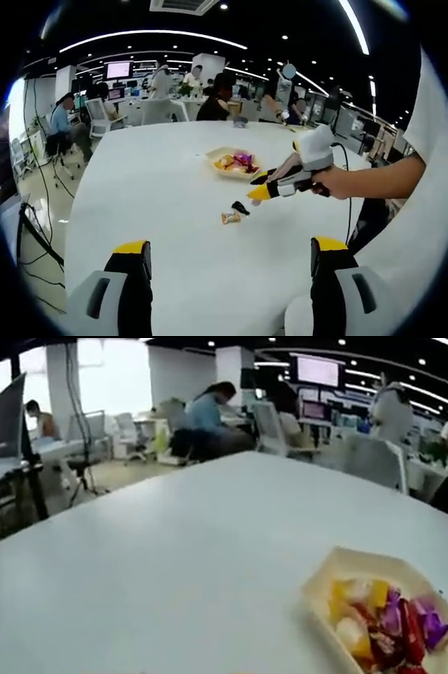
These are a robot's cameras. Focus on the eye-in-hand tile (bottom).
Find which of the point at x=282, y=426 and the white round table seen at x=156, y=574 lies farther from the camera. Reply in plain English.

Between the point at x=282, y=426 and the white round table seen at x=156, y=574, the more distant from the lens is the point at x=282, y=426.

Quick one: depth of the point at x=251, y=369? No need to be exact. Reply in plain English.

The range from the camera to the point at x=251, y=369 is 3.6 meters.

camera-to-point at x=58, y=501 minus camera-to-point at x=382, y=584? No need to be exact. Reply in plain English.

Behind the point at x=382, y=584, at a greater camera distance, sits the point at x=58, y=501, by 2.0 meters.

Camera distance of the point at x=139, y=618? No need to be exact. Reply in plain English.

The point at x=139, y=618 is at a depth of 0.2 meters.

